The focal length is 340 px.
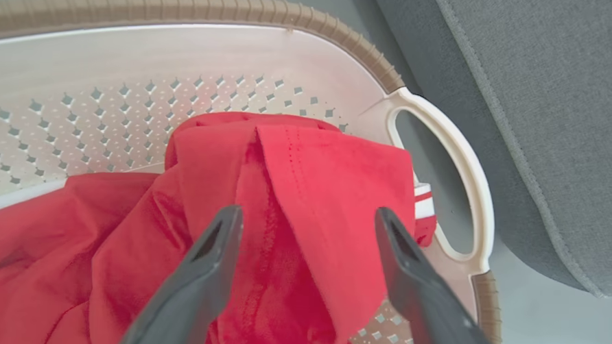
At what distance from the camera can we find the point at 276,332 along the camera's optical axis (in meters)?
0.13

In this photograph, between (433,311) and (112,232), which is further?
(112,232)

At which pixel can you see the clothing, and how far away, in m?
(303,177), 0.134 m

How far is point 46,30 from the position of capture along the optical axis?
0.12m

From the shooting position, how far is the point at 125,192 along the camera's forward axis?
20.1 cm

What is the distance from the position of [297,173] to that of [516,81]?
23.8 cm

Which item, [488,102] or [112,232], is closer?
[112,232]

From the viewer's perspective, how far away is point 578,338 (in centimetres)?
44.8

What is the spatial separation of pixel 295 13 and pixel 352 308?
14.3 cm

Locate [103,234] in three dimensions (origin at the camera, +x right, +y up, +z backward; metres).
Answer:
(-0.114, -0.035, -0.184)

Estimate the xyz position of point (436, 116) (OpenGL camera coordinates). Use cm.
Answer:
(7.1, 3.0, -18.4)

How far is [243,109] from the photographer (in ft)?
0.75

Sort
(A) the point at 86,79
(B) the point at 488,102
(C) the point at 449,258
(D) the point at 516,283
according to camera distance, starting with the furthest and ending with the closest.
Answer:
1. (D) the point at 516,283
2. (B) the point at 488,102
3. (C) the point at 449,258
4. (A) the point at 86,79

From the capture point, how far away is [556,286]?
45.7 cm

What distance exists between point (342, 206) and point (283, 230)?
0.086ft

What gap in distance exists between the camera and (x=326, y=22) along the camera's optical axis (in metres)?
0.18

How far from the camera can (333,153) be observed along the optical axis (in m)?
0.15

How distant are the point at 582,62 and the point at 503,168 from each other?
0.10 meters

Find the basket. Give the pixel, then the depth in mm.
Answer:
(69, 102), 157 mm
